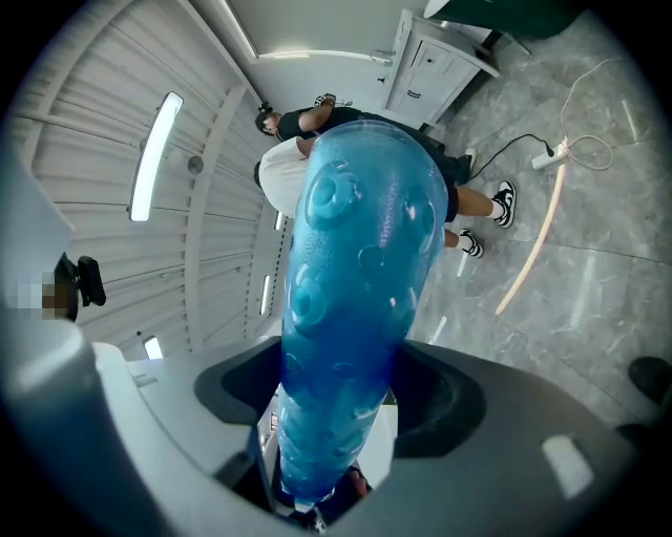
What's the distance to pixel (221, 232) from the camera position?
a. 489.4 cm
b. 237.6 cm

b

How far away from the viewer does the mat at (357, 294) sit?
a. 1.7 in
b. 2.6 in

b

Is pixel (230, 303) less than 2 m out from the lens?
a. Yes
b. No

b

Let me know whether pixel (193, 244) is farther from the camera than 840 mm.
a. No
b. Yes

b

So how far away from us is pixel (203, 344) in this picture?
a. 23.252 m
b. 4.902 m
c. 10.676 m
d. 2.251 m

d

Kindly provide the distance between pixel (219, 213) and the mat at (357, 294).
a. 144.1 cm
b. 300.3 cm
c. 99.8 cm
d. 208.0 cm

b

